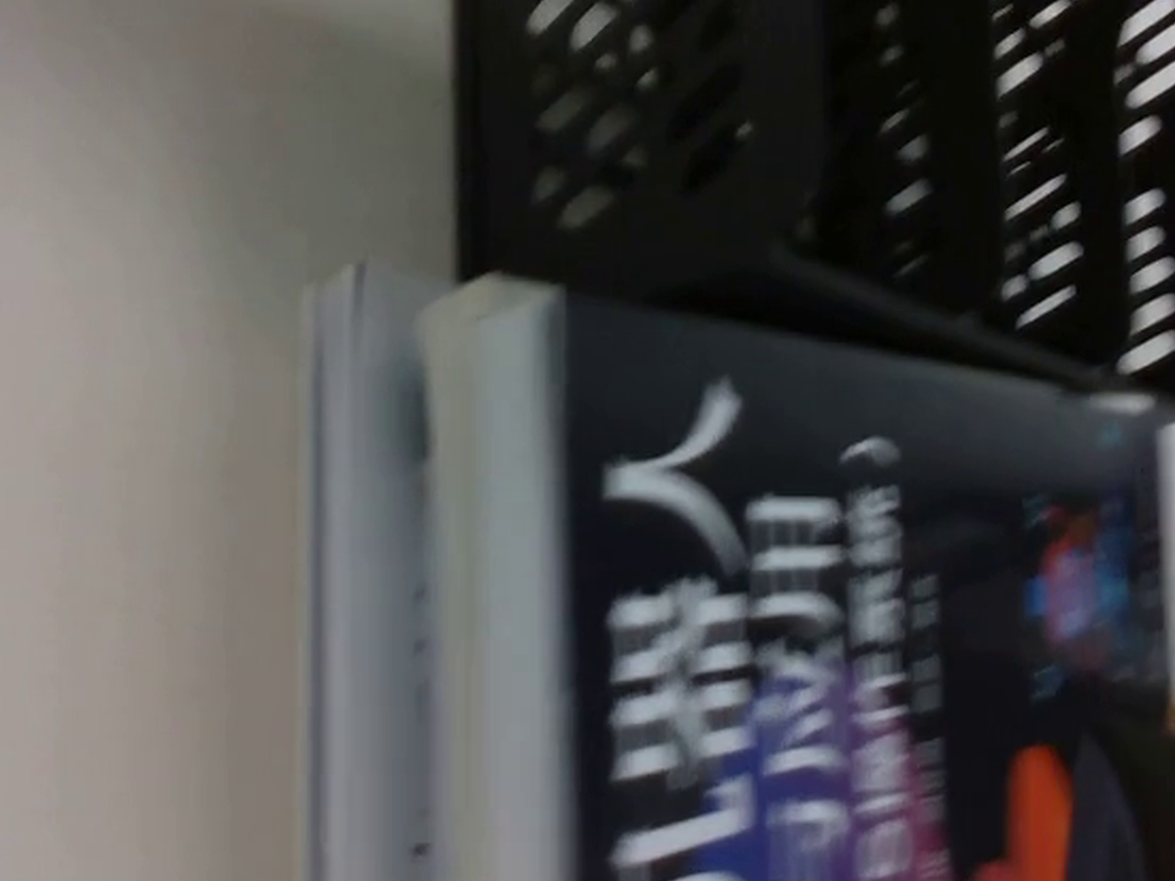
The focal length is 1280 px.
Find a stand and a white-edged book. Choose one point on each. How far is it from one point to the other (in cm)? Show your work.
Stand: pixel (852, 130), depth ≈ 45.2 cm
White-edged book: pixel (365, 639), depth ≈ 21.7 cm
Gap in the image plane ≈ 18.9 cm
Depth gap = 45.2 - 21.7 = 23.5 cm
Distance = √(gap in the image plane² + depth gap²) = √(18.9² + 23.5²) = 30.2 cm
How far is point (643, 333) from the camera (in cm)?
22.3
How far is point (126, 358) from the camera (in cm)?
26.4
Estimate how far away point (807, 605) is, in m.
0.253
